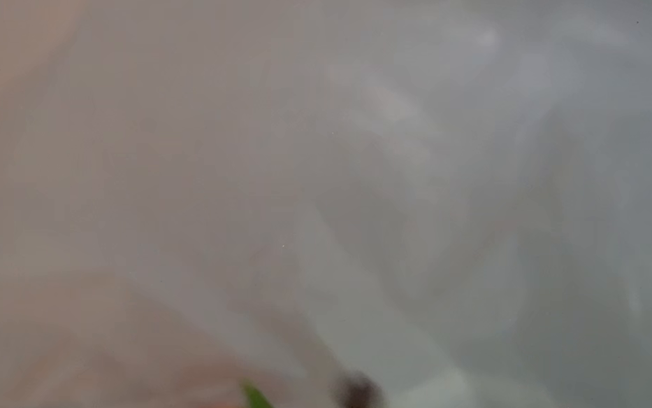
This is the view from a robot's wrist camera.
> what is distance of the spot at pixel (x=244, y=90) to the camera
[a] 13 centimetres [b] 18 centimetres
[a]
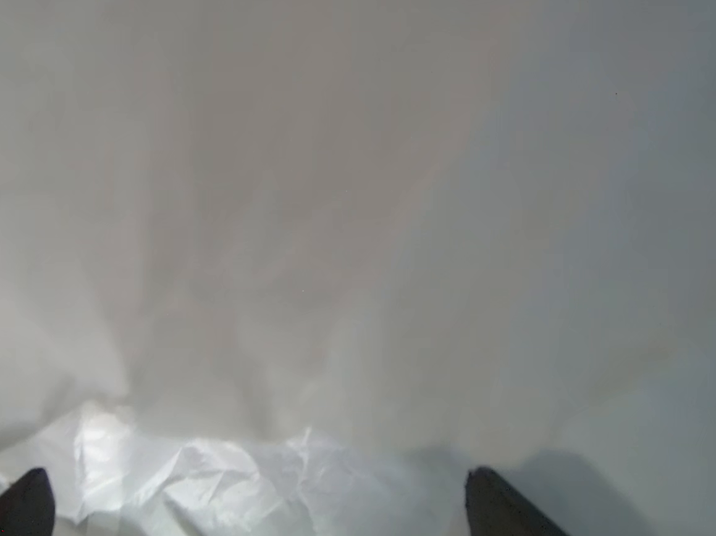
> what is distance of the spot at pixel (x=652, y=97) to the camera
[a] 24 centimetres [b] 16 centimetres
[b]
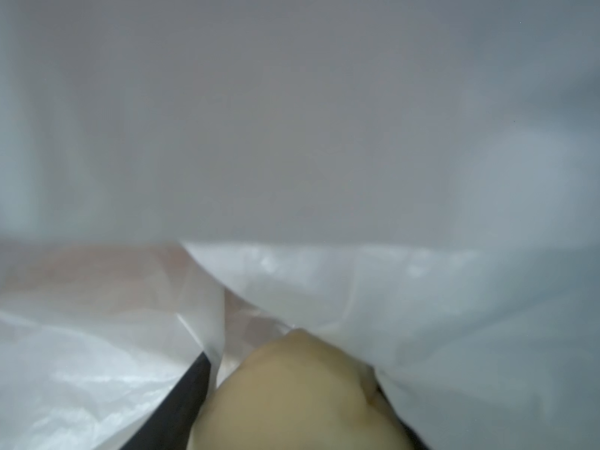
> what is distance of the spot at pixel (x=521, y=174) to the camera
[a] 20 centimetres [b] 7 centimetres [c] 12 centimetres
[c]
